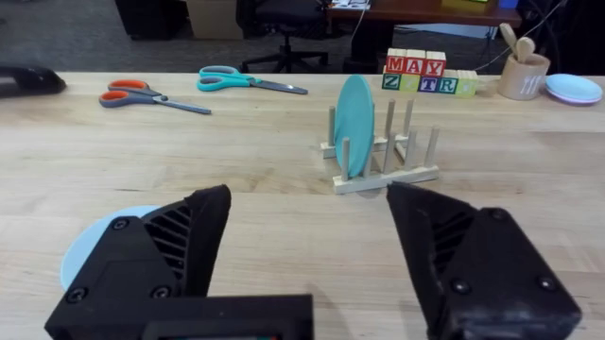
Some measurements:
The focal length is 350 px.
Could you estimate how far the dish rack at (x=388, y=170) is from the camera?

about 40.0 centimeters

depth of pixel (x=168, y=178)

about 42.7 centimeters

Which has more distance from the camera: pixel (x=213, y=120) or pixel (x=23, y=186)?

pixel (x=213, y=120)

